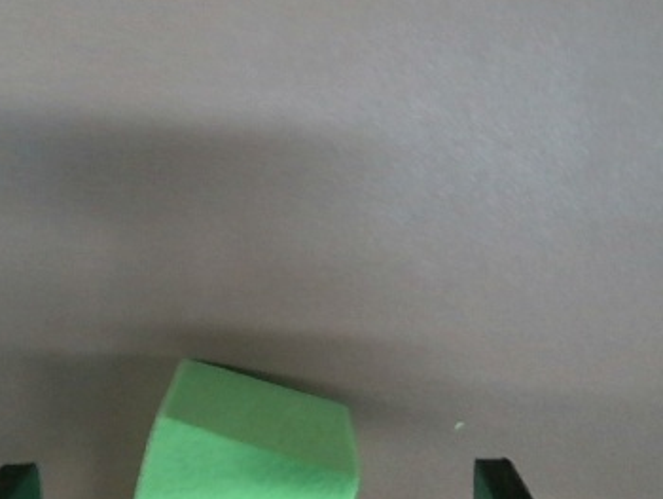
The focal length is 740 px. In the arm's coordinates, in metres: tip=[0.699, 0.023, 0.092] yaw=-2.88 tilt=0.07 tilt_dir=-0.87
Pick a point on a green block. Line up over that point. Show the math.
Green block: pixel (247, 492)
Spot straight below the gripper: (282, 359)
Gap right in the image ≈ -0.007 m
Gap up in the image ≈ -0.021 m
Image right, in the arm's axes = (cos(yaw), sin(yaw)) = (cos(-2.88), sin(-2.88)) = (-0.966, -0.259)
Image up, in the arm's axes = (-sin(yaw), cos(yaw)) = (0.259, -0.966)
Move = gap right * image right + gap up * image up = -0.007 * (-0.966, -0.259) + (-0.021) * (0.259, -0.966) = (0.001, 0.022) m
New position = tip + move = (0.699, 0.023) + (0.001, 0.022) = (0.700, 0.045) m
Length of the move = sqrt(0.001^2 + 0.022^2) = 0.022 m
Lined up before the move (within 0.02 m)? 0.022 >= 0.02, so no
